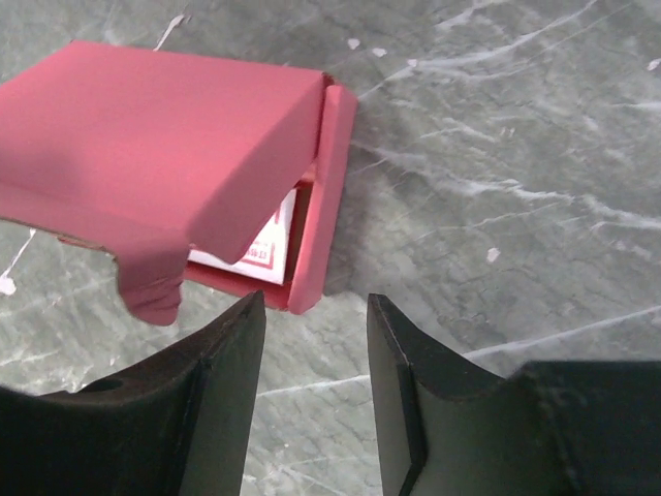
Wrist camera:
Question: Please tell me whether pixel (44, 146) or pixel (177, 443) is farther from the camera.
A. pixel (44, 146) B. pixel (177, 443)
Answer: A

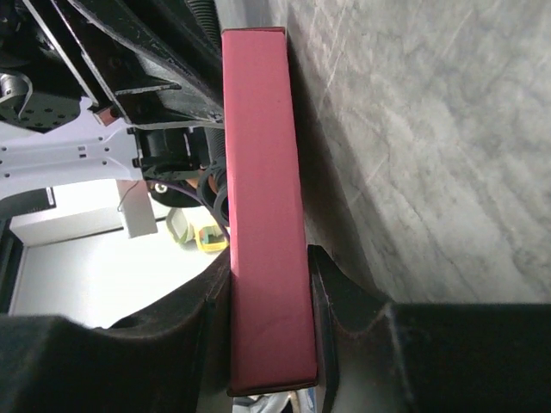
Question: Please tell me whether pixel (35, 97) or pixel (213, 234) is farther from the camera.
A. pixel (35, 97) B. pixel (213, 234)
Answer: B

